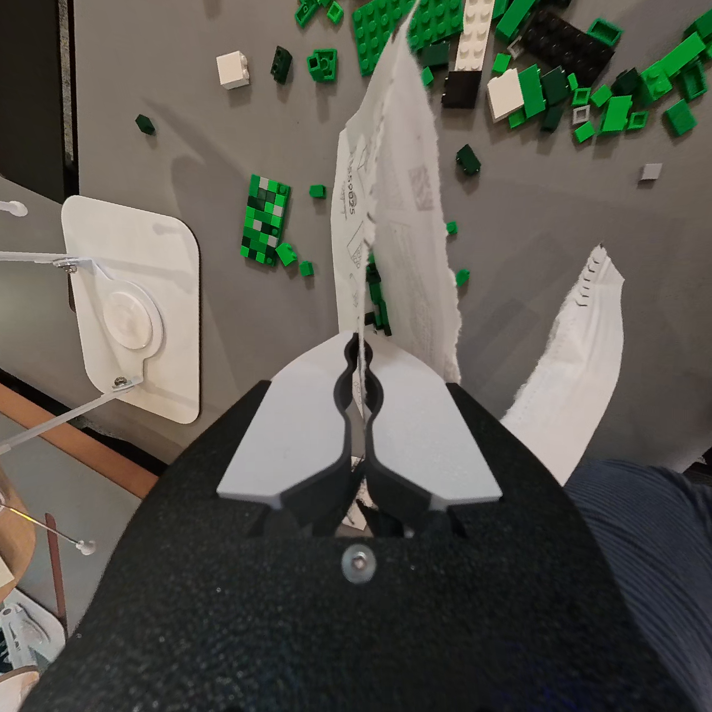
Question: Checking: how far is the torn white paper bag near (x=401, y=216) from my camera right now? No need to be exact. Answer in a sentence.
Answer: Along the camera's viewing axis, the torn white paper bag near (x=401, y=216) is 84 millimeters out.

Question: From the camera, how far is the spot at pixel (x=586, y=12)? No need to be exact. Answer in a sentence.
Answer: Judging by eye, the spot at pixel (x=586, y=12) is 164 millimeters from the camera.

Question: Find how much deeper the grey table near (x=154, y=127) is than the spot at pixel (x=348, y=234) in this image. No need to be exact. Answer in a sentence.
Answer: The depth of the grey table near (x=154, y=127) exceeds that of the spot at pixel (x=348, y=234) by 104 millimeters.

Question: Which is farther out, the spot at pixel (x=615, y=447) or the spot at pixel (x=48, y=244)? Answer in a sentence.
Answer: Comparing the spot at pixel (x=48, y=244) and the spot at pixel (x=615, y=447), the more distant object is the spot at pixel (x=48, y=244).

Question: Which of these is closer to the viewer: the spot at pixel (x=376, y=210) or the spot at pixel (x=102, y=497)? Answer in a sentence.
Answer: Of the spot at pixel (x=376, y=210) and the spot at pixel (x=102, y=497), nearest the camera position is the spot at pixel (x=376, y=210).

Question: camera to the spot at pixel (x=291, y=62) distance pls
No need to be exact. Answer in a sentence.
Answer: From the lens, the spot at pixel (x=291, y=62) is about 211 millimeters away.

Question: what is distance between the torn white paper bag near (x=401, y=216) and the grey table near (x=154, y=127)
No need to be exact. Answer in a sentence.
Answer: Measured point to point, the torn white paper bag near (x=401, y=216) and the grey table near (x=154, y=127) are 295 millimeters apart.

